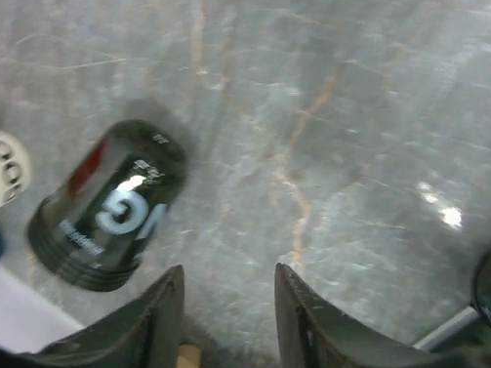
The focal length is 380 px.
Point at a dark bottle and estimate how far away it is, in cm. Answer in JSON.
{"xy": [89, 231], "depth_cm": 25.7}
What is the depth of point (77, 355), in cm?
6.5
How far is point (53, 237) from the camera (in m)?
0.263
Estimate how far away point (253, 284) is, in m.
0.332
